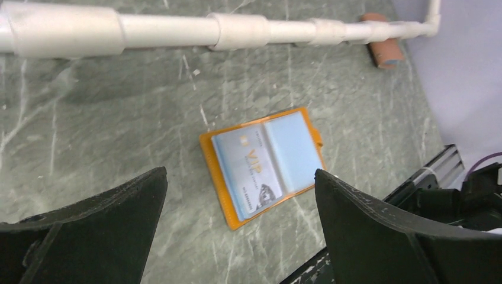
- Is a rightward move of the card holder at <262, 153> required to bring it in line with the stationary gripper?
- no
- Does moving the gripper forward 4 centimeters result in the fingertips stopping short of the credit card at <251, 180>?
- yes
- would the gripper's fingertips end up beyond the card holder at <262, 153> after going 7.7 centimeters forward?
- no
